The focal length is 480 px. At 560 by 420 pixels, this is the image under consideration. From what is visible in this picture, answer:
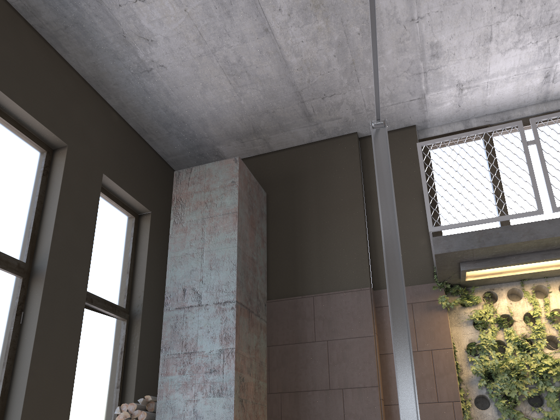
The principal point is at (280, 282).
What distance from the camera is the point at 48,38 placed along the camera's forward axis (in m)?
4.42

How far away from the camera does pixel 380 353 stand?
4857mm

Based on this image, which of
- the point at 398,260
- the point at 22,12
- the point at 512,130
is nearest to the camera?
the point at 398,260

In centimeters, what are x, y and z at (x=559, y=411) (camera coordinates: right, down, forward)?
(248, 115, 426)

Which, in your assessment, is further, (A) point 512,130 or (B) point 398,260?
(A) point 512,130

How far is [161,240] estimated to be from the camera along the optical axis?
5.86 metres

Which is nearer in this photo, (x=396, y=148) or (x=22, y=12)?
(x=22, y=12)

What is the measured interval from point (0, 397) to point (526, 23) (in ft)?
18.0

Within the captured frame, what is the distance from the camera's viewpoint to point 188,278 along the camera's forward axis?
4851mm

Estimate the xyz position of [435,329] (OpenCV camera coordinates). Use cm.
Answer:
(154, 47, 476)

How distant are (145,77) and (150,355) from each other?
2.93 metres

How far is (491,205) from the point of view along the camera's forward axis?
5.14m

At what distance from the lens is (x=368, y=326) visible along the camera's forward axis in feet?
16.0

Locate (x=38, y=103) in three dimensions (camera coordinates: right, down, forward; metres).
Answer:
(-2.14, -1.59, 4.24)

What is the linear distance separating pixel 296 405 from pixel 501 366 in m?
1.99

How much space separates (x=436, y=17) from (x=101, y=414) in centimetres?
488

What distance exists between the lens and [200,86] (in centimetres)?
501

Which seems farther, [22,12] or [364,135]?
[364,135]

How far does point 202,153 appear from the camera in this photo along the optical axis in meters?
6.09

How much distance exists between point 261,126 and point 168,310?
7.99ft

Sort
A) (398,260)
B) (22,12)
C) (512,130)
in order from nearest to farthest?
1. (398,260)
2. (22,12)
3. (512,130)

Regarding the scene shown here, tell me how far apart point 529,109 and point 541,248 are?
216cm

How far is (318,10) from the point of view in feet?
13.8
